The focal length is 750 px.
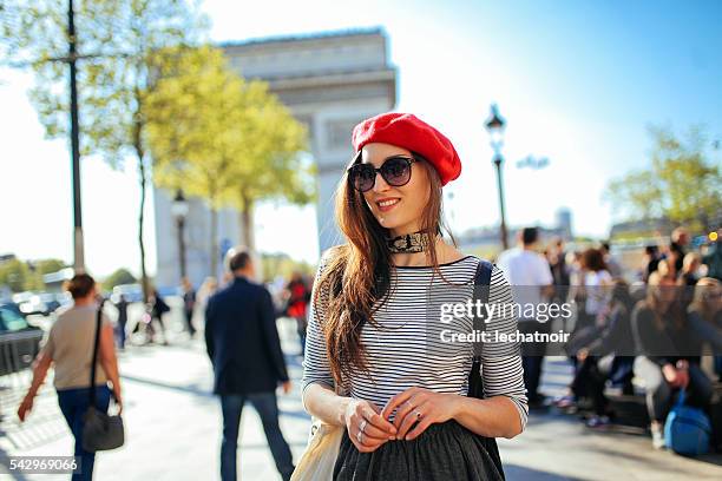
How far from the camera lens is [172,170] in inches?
982

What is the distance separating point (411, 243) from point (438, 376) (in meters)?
0.38

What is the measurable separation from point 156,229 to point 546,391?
124ft

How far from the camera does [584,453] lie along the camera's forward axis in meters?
6.09

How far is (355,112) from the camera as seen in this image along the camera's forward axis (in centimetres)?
4606

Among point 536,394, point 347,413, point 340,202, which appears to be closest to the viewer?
point 347,413

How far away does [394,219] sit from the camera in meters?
2.00

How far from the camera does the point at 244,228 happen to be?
3422cm

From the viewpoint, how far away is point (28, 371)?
1268cm

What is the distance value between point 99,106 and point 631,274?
1528 centimetres

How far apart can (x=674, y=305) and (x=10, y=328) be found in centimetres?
845

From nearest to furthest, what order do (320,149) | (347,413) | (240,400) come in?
(347,413) → (240,400) → (320,149)

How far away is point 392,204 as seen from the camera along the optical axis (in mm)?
2010

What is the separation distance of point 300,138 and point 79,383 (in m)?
31.7

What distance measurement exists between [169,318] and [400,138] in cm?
3067

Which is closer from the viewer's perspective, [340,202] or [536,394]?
[340,202]

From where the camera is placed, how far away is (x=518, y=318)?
2135 millimetres

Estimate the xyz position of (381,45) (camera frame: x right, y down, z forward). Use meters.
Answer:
(1.29, -12.15, 46.56)

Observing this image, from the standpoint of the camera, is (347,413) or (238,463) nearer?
(347,413)

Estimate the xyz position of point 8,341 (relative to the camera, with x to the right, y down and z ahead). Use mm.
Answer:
(-4439, 1271, 9430)

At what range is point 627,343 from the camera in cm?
642

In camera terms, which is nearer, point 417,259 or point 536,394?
point 417,259

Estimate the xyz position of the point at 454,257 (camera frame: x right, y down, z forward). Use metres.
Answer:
(0.25, 0.05, 2.03)
